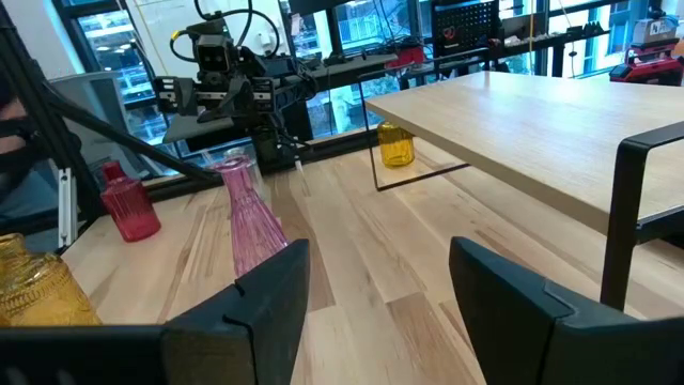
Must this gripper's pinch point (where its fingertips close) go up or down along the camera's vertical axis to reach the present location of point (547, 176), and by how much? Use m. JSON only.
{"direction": "up", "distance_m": 0.027}

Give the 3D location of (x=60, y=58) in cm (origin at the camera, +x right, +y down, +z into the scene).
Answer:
(-239.1, -110.9, 283.5)

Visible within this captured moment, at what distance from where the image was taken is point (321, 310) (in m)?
0.338

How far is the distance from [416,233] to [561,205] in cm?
26.2

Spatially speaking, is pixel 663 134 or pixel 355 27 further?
pixel 355 27

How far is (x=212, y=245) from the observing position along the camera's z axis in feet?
1.634

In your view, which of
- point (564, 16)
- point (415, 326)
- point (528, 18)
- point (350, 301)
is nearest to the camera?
point (415, 326)

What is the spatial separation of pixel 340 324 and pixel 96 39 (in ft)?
12.249

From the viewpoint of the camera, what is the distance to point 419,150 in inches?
27.60

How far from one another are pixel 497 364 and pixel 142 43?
3580mm

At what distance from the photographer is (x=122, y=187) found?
1.739 ft

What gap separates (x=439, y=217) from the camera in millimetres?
454

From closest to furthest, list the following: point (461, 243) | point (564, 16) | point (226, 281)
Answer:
point (461, 243)
point (226, 281)
point (564, 16)

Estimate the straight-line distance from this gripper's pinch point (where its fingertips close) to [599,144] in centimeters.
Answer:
18.5

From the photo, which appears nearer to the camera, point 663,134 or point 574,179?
point 663,134

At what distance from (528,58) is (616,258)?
3403 mm

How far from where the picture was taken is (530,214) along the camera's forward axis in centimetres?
42.0

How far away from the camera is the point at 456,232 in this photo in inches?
16.39

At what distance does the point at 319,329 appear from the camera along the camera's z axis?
317 mm

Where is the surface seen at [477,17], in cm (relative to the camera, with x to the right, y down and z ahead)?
(85.2, -116.0, 228.3)

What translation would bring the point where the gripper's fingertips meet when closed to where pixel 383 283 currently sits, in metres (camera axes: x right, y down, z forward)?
(0.025, 0.076, 0.248)

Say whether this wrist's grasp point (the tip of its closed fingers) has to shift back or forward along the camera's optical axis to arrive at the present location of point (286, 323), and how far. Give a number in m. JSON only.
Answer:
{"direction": "back", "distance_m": 0.030}

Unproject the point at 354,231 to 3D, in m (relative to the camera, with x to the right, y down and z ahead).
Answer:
(0.007, 0.052, 0.462)

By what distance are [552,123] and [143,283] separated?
48.3cm

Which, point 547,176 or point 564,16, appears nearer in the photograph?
point 547,176

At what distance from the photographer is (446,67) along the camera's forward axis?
230.8 cm

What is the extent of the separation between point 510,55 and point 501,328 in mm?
2905
